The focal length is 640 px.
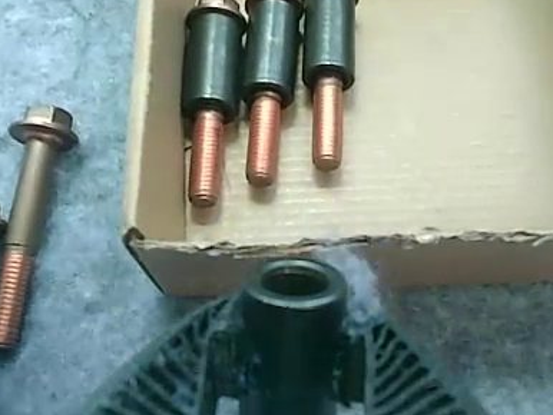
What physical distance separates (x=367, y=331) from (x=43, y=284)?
0.405 ft

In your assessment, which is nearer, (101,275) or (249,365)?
(249,365)

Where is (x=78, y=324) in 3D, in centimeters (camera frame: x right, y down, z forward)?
(-5.8, 3.4, 19.7)

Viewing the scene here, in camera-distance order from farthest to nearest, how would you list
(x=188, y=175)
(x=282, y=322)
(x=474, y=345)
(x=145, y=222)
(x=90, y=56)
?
(x=90, y=56) > (x=188, y=175) > (x=474, y=345) > (x=145, y=222) > (x=282, y=322)

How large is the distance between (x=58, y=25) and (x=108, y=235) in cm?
8.7

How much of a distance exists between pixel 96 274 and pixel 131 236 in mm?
55

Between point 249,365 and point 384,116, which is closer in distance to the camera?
point 249,365

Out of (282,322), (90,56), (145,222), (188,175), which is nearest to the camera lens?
(282,322)

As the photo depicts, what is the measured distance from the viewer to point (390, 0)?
0.792 feet

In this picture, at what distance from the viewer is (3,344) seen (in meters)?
0.191

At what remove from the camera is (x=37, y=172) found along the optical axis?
0.206 metres

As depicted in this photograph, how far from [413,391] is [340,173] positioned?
0.121 meters

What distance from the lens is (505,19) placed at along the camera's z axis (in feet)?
0.776

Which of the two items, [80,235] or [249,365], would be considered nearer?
[249,365]

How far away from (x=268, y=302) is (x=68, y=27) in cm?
17.2

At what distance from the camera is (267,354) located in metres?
0.112

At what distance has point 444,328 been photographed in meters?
0.192

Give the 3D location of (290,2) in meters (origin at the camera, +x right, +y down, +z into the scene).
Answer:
(0.005, -0.071, 0.222)

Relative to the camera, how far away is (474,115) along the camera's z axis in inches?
8.68

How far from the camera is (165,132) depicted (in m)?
0.185

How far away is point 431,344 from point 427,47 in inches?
4.26

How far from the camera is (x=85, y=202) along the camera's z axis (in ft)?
0.696

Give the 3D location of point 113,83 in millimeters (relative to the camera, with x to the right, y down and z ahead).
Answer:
(-57, -43, 230)
